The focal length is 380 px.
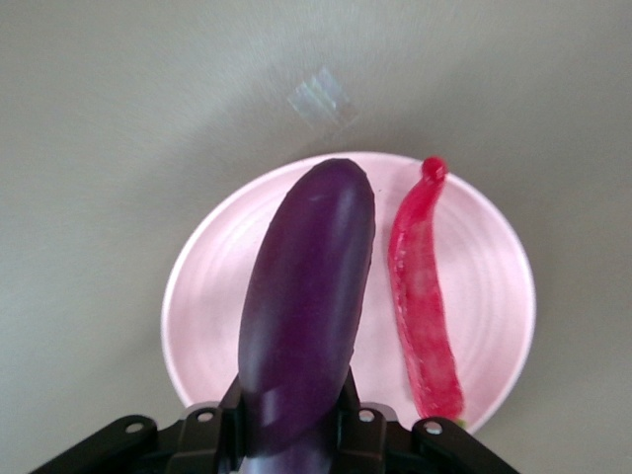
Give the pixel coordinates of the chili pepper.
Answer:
(422,295)

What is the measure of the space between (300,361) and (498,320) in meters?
0.148

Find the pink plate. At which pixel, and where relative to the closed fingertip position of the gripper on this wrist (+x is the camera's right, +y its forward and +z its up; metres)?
(207, 295), offset (-0.049, 0.040, 0.033)

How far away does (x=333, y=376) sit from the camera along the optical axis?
0.385 ft

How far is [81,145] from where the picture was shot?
191 millimetres

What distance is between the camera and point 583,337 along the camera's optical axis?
0.242 m

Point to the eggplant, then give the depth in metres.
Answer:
(307,307), 0.114 metres

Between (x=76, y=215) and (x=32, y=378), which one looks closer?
(x=76, y=215)

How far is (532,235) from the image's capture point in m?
0.219

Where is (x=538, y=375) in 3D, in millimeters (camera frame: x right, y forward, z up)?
(145, 250, -89)

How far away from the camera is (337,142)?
0.650 feet

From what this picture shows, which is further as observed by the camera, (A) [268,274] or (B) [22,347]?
(B) [22,347]

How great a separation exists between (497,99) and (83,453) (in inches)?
8.72

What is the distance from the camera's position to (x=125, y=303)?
0.219 m

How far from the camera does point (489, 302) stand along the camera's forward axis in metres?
0.213

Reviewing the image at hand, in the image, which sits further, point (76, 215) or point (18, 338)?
point (18, 338)

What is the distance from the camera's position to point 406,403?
0.239m

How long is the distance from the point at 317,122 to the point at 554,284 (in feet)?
0.562

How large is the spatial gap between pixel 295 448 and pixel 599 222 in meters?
0.213

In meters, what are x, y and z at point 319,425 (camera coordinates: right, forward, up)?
(0.000, 0.114, -0.055)
